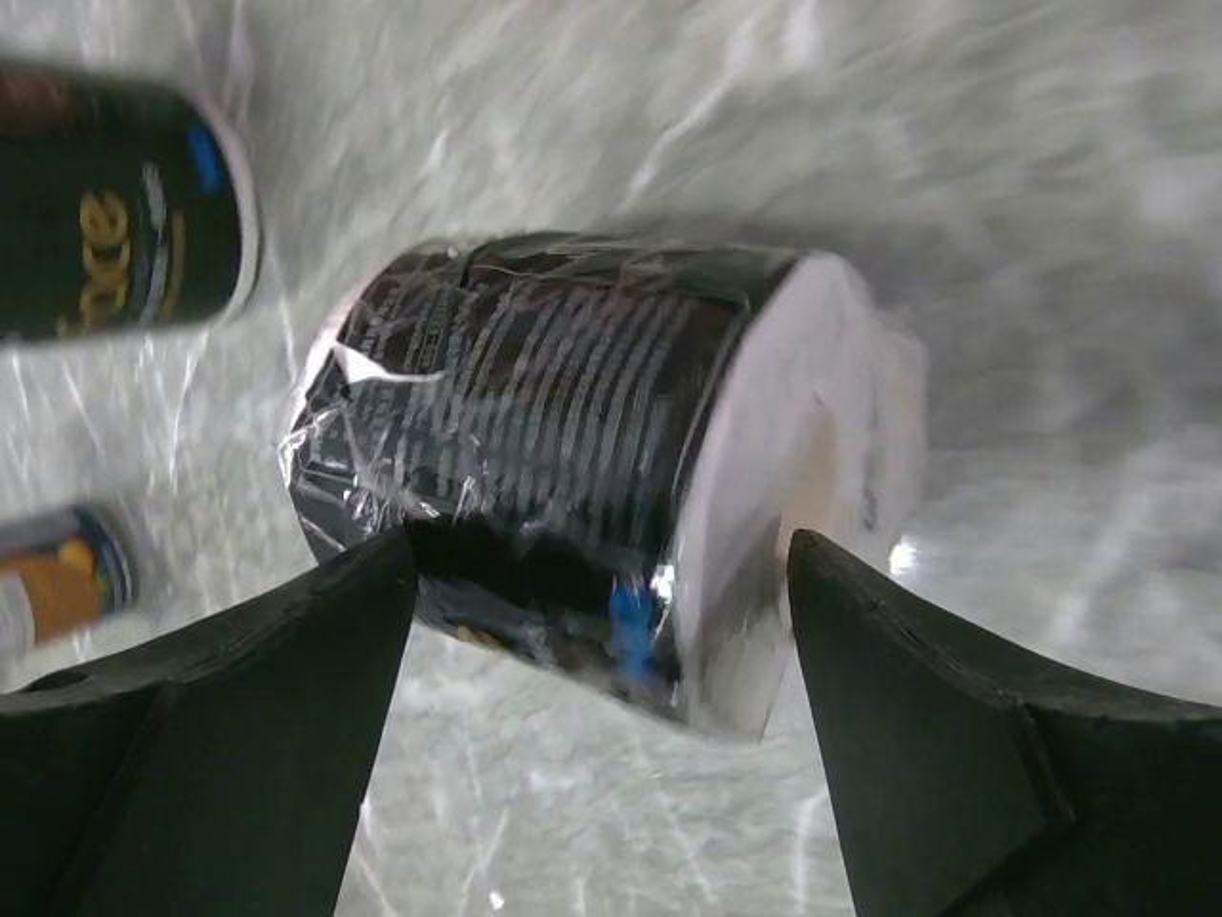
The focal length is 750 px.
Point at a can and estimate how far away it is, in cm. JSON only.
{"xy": [128, 214], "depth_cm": 25.1}
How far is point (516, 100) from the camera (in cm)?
22.3
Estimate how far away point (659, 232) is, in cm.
21.1
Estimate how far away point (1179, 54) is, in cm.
14.6
